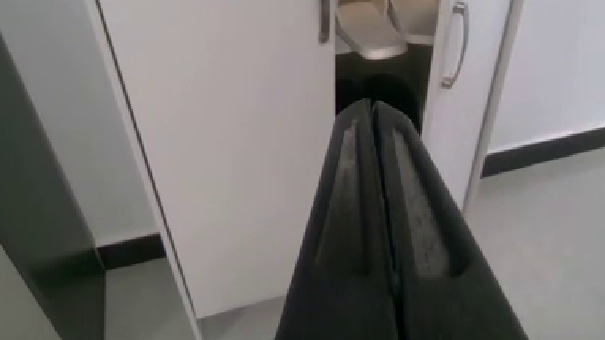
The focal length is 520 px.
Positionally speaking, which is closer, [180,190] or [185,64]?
[185,64]

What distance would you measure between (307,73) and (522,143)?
34.56 inches

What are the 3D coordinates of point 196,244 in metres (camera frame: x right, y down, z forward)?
(-0.153, 0.106, 0.775)

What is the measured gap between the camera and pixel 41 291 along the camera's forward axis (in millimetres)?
760

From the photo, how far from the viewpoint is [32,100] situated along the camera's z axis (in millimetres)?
853

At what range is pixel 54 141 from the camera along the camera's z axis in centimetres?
91.4

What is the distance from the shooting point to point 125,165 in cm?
98.8

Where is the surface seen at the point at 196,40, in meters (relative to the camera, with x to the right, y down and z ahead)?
(-0.113, -0.138, 0.557)

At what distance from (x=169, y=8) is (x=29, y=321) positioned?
1.734ft

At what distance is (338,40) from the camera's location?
714mm

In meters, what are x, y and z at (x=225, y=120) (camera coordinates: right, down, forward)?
(-0.094, -0.060, 0.638)

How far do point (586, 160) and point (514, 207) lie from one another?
0.27 meters

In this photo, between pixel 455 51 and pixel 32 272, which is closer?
pixel 455 51

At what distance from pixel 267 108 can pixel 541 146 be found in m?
0.92

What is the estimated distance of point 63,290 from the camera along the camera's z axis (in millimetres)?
859

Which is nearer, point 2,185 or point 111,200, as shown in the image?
point 2,185

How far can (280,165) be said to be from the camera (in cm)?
71.4

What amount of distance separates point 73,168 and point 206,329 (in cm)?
38.9

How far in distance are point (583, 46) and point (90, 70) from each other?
3.378 ft

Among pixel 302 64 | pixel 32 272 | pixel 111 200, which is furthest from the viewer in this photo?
pixel 111 200

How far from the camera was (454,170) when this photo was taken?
2.441 ft

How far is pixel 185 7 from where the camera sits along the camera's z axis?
1.734 ft

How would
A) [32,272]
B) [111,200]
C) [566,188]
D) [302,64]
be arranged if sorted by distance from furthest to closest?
[566,188] → [111,200] → [32,272] → [302,64]
